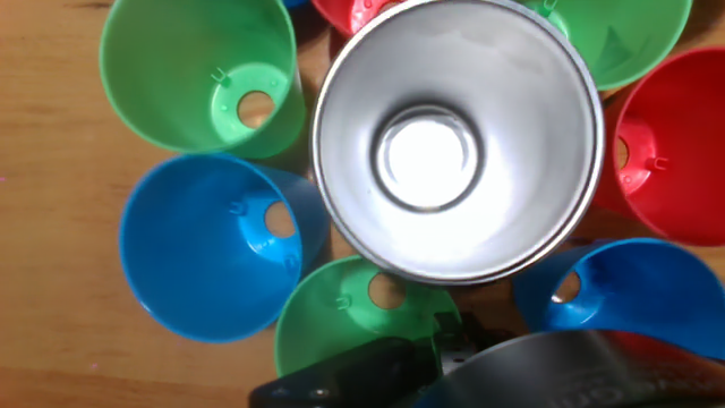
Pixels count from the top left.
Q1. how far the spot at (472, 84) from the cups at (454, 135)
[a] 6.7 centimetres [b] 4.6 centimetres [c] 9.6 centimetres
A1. a

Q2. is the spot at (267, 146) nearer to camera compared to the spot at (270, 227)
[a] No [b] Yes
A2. b

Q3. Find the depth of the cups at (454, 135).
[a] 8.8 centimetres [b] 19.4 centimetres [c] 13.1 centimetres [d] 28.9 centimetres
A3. d

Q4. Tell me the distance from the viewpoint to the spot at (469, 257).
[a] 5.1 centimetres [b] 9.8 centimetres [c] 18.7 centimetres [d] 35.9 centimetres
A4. c

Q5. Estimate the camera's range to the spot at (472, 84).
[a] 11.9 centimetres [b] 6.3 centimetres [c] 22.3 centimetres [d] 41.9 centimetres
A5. c

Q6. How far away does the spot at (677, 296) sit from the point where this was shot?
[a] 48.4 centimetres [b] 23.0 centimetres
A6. b

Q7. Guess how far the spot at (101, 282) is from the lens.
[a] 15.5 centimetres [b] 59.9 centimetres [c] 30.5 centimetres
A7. c

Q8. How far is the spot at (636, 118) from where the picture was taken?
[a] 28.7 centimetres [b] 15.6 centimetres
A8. a

